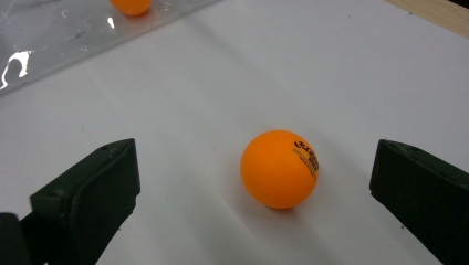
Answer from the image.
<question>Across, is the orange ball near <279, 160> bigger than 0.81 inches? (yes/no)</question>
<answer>Yes.</answer>
